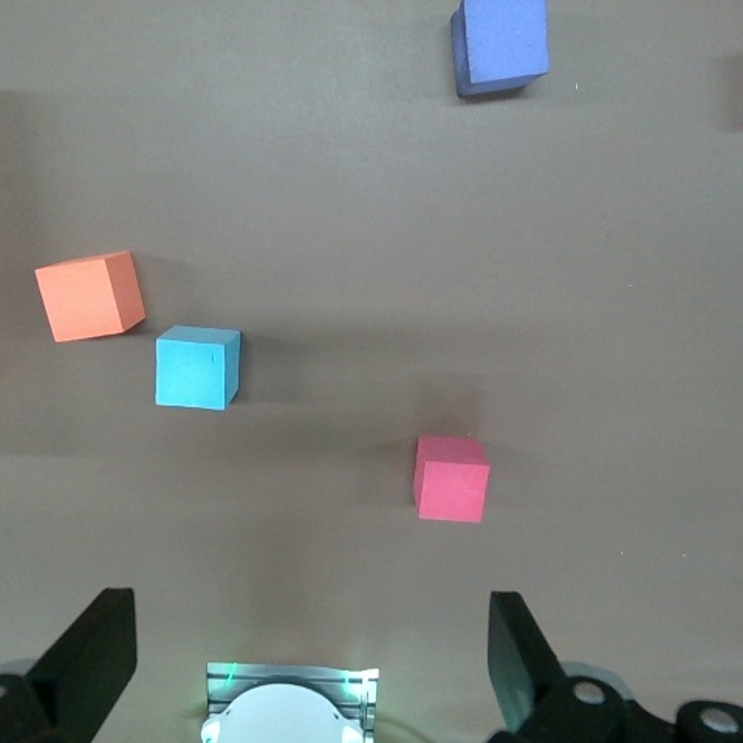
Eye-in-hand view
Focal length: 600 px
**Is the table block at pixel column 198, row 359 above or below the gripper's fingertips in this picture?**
Above

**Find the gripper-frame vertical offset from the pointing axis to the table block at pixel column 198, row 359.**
1.9 in up

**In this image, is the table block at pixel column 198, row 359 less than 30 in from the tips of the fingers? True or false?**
True

